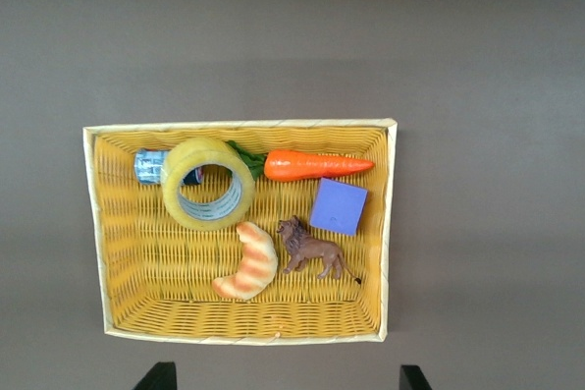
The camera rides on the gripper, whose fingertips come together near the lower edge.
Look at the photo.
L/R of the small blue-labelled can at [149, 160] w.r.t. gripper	left
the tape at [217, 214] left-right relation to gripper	left
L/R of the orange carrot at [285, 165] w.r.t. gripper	left
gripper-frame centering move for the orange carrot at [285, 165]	left by 0.027 metres; up by 0.111 metres
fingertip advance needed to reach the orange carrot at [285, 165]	0.351 metres
